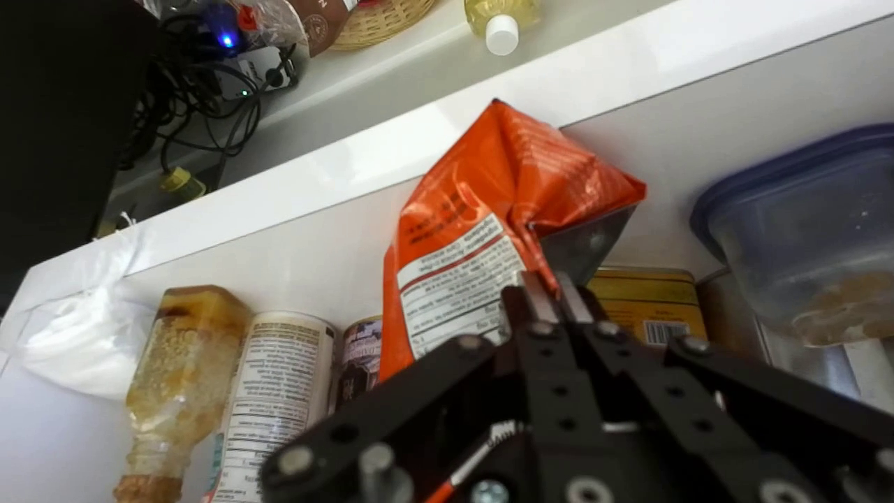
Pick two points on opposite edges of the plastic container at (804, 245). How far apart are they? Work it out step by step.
Actual span ≈ 6.8 cm
Opposite edges: (791, 151), (791, 336)
Span in the image = 336 - 151 = 185 px
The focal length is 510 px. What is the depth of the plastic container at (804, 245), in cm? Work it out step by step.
Distance = focal length * actual span / span in the image = 510 * 6.8 / 185 = 18.7 cm
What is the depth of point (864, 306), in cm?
17.6
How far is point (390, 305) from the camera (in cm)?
19.0
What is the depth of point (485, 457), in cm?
9.2
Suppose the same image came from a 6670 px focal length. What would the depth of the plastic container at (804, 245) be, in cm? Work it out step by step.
Distance = focal length * actual span / span in the image = 6670 * 6.8 / 185 = 245.2 cm
